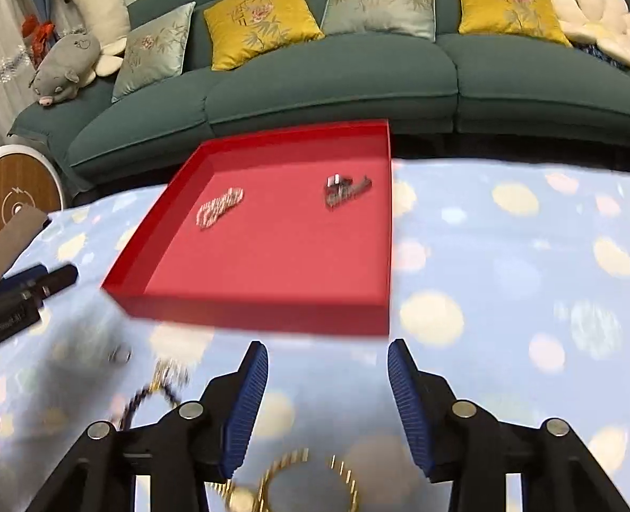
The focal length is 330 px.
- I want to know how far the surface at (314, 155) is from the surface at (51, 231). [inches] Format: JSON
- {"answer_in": 19.2}
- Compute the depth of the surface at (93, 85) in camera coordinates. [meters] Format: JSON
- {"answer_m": 1.083}
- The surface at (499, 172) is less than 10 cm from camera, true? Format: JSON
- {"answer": false}
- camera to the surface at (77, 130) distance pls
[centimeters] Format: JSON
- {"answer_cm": 103.2}
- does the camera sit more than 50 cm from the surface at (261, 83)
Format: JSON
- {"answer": true}
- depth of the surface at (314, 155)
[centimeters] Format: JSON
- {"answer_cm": 38.0}
